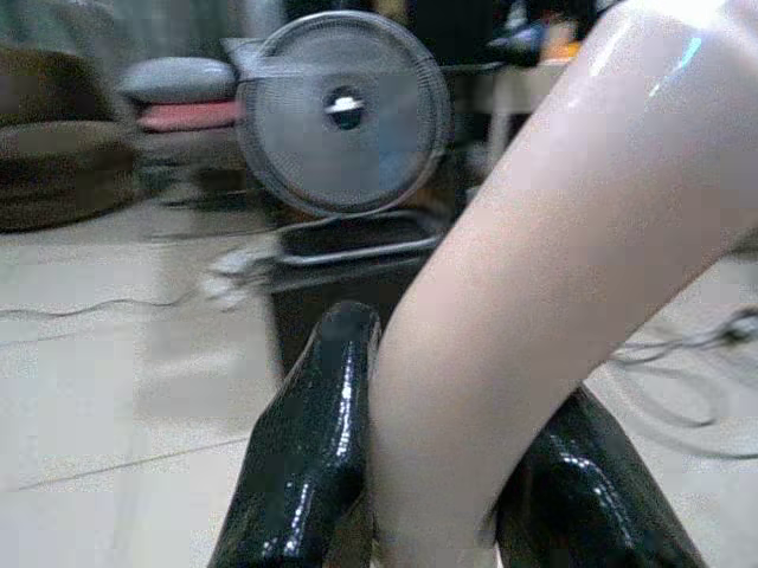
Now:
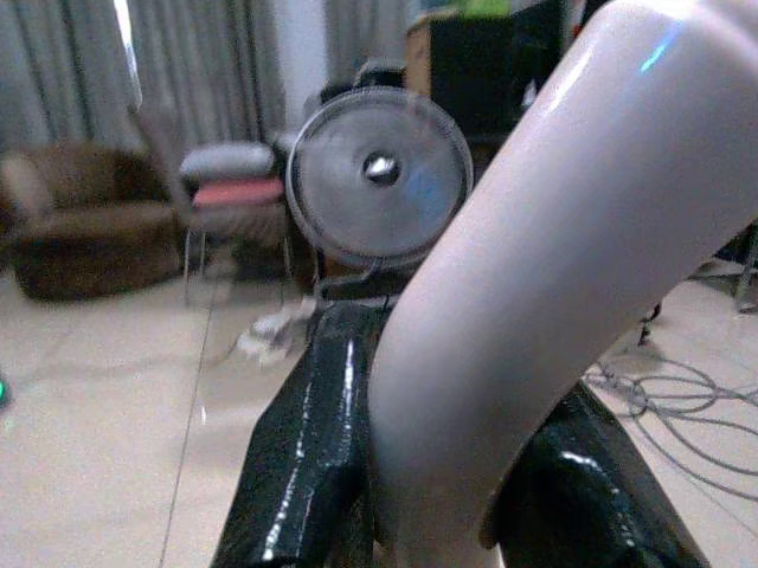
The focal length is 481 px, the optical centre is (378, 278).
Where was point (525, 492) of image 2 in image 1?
on the gripper
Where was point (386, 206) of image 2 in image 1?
[350, 150]
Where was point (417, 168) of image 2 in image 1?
[385, 107]
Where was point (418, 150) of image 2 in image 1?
[387, 87]
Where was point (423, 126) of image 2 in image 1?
[393, 59]
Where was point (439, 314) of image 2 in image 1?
moved
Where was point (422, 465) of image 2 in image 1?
moved
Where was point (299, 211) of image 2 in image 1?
[252, 148]
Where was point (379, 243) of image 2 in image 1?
[342, 191]
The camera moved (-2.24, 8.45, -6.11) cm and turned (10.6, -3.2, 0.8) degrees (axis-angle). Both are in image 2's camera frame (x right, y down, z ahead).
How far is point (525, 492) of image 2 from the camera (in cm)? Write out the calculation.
Same point in image 1: it moves with the camera, so can't triangulate
Depth by eye ≈ 6.1 cm
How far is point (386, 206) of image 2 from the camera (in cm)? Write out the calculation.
Same point in image 1: (350, 150)
Lens distortion: small
Without the rotation = (350, 150) rotated by (-10.6, 3.2, -0.8) degrees = (376, 242)
Disparity in y = 242 - 206 = 36 px
Pixels from centre = 242 - 278 = -36 px
Depth = (focal length · move down - pixels from centre · move ahead) / disparity = (481 · 8.45 - (-36) · (-6.11)) / 36 = (4064.45 - 219.96) / 36 = 3844.49 / 36 = 106.8 cm
